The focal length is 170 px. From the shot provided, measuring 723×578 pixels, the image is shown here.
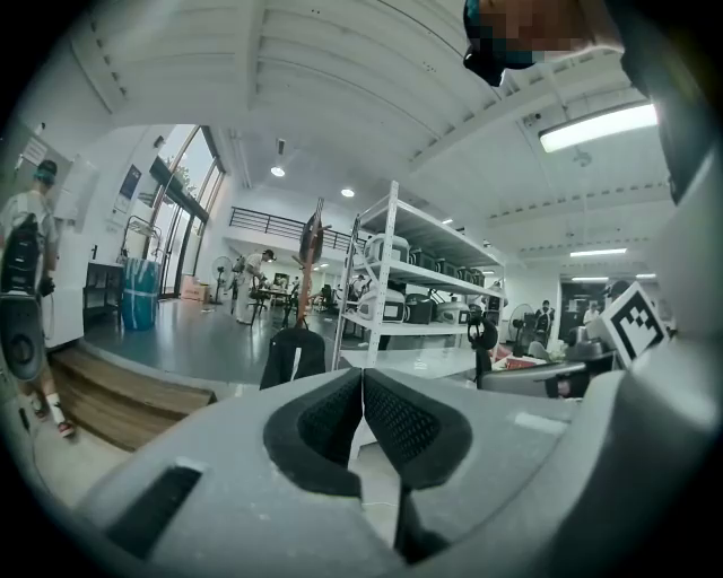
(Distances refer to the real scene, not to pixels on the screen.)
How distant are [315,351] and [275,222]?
6.818 metres

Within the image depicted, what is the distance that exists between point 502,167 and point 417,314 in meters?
2.161

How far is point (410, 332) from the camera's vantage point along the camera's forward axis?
3.700 feet

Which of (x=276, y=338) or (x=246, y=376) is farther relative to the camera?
(x=246, y=376)

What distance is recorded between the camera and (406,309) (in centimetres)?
137.1

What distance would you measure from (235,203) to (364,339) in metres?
6.724

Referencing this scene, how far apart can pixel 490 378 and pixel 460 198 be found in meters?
3.076

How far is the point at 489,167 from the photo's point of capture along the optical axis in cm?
159.2

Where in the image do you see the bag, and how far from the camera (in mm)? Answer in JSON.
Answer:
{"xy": [295, 358], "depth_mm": 799}

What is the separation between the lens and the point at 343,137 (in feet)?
4.876

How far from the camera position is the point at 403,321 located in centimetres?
136.5

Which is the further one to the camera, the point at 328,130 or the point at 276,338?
the point at 328,130

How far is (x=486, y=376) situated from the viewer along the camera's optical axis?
130 millimetres

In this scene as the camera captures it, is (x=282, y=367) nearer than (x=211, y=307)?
Yes

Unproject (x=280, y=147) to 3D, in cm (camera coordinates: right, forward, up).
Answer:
(-239.2, 392.3, 408.6)

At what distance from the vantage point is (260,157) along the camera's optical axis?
4.321 metres

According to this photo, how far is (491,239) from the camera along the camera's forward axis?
123.69 inches

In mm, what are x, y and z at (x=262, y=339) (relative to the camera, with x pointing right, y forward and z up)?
(-1575, 2419, -851)
